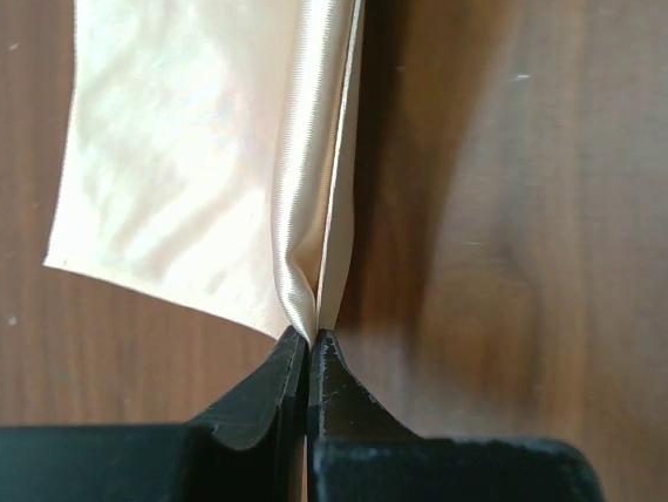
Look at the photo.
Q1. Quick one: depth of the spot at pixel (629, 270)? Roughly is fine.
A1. 15 cm

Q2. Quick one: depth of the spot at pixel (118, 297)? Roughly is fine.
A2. 27 cm

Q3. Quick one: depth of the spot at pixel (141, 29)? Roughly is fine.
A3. 25 cm

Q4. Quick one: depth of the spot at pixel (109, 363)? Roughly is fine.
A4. 27 cm

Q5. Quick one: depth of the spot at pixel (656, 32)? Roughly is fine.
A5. 14 cm

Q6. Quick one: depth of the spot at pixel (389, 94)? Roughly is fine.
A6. 18 cm

